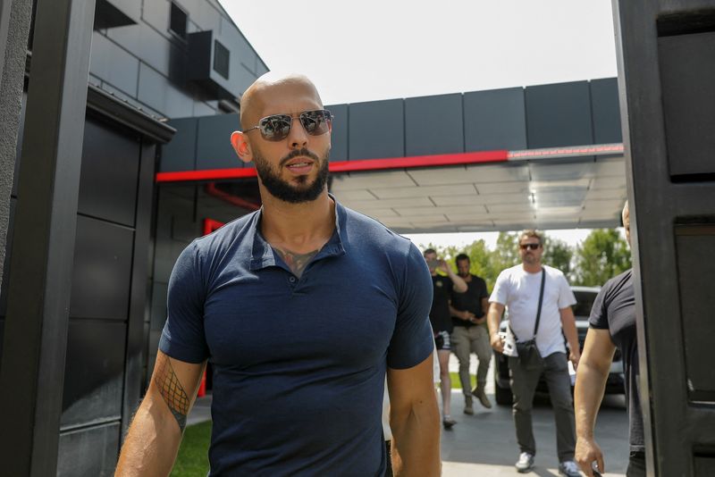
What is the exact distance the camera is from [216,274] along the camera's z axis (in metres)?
1.82

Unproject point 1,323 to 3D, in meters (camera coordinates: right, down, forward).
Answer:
(-2.58, 0.62, 4.38)

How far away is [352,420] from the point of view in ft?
5.63

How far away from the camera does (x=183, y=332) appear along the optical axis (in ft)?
5.98

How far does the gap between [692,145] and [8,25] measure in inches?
54.5

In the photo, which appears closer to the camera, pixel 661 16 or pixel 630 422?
pixel 661 16

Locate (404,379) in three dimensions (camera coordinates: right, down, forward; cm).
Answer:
(15, 45, 194)

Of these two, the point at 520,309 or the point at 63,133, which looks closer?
the point at 63,133

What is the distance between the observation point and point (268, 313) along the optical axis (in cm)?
171

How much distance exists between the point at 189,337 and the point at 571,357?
4736 mm

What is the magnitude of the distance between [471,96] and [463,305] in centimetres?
331

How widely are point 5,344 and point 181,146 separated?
10176mm

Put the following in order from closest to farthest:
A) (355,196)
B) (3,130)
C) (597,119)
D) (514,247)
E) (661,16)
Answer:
(661,16)
(3,130)
(597,119)
(355,196)
(514,247)

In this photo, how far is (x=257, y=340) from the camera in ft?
5.51

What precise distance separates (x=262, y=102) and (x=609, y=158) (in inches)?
335

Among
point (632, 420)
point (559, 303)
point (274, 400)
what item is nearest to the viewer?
point (274, 400)

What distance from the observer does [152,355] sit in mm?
11148

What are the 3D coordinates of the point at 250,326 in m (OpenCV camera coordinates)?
(-0.30, 0.25, 1.69)

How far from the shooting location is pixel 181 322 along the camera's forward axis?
1.82m

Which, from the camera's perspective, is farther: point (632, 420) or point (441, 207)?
point (441, 207)

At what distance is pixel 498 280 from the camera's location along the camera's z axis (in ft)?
20.1

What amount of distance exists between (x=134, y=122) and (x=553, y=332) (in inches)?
171

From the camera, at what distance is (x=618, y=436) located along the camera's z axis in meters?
7.36
